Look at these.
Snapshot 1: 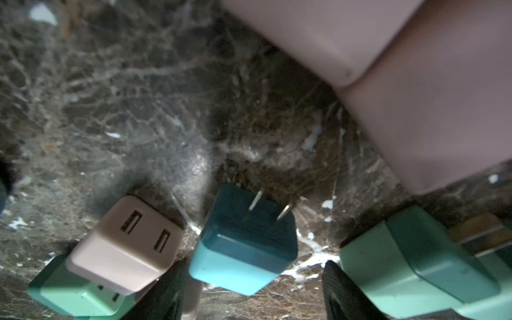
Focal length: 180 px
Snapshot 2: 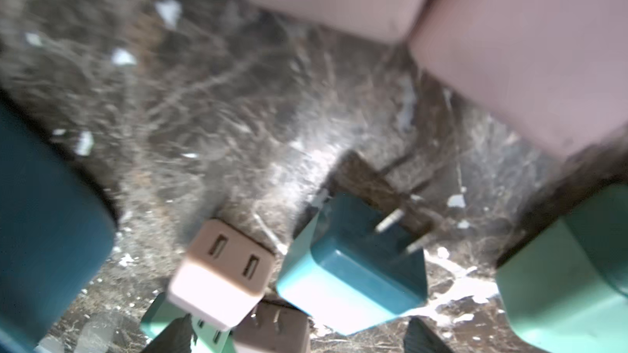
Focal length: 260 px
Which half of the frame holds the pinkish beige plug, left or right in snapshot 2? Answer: left
